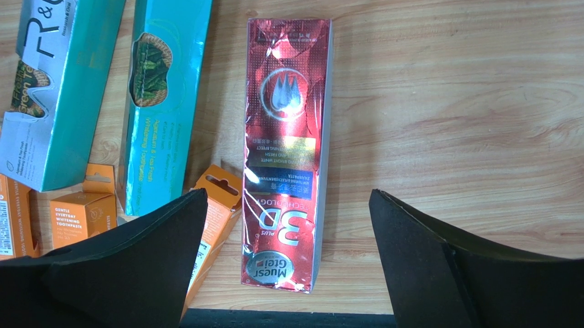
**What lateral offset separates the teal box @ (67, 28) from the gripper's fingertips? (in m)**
left: 0.161

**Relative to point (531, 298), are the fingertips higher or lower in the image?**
Higher

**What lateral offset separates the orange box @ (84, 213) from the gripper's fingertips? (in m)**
left: 0.174

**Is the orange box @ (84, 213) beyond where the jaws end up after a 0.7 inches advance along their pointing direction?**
Yes

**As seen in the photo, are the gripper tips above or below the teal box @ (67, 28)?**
Below

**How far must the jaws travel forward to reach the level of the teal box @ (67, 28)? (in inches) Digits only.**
5.1

